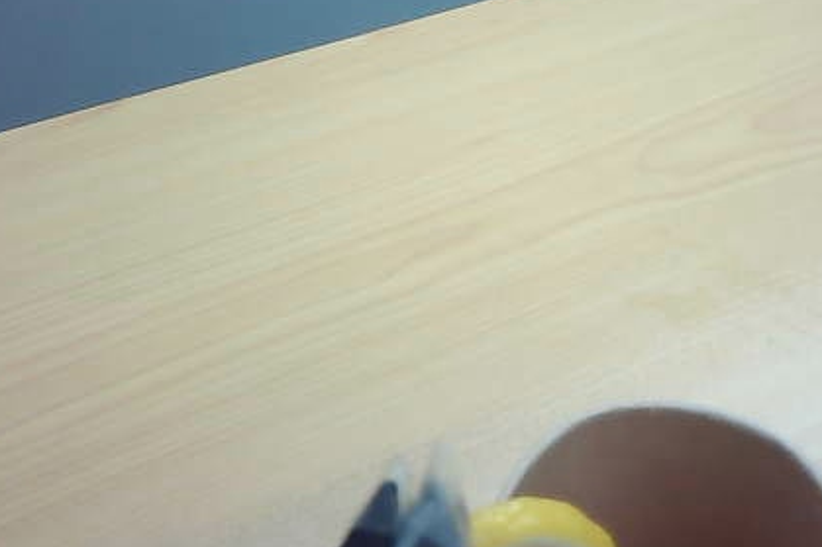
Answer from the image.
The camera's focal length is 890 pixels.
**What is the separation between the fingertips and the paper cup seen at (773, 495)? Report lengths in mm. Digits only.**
129

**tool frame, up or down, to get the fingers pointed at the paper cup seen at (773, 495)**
down

